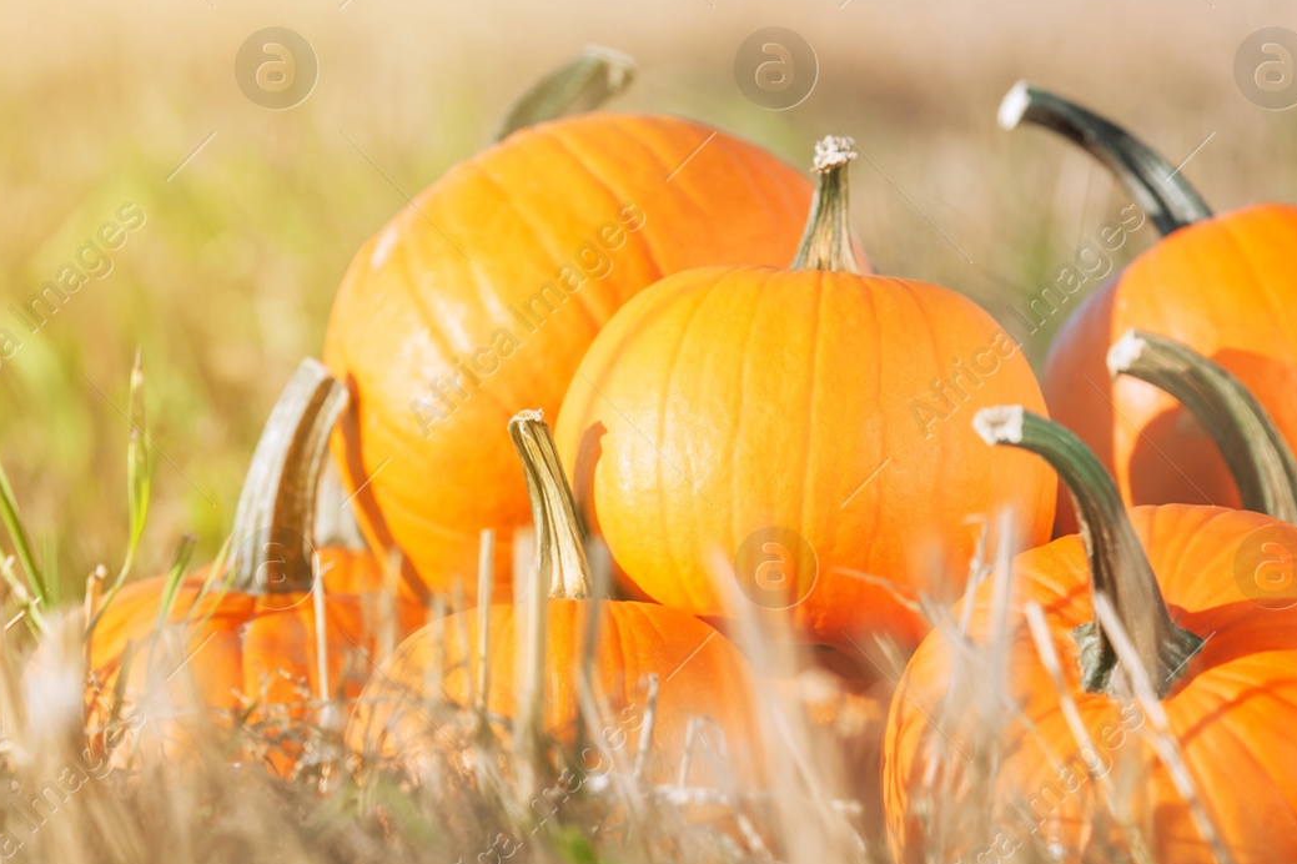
Prompt: ok so the pumpkin seen at (x=1206, y=711) and the point at (x=472, y=497), which one is further away from the camera in this shot
Answer in a sentence.
Response: The point at (x=472, y=497), it's more distant.

Prompt: ok so the point at (x=1056, y=752) and the point at (x=453, y=450), which one is further away from the camera in this shot
Answer in a sentence.
Response: The point at (x=453, y=450), it's more distant.

Prompt: What's the straight distance from the pumpkin seen at (x=1206, y=711) over to the pumpkin stem seen at (x=1105, y=553) in metres? Roughly is fine. Tell me briefly.
Response: Straight line: 0.06 m.

Prompt: Find the distance between the point at (x=653, y=505) and the camera. (in metres) Roughly is fine. Tell me briefly.
Response: 0.73 m.

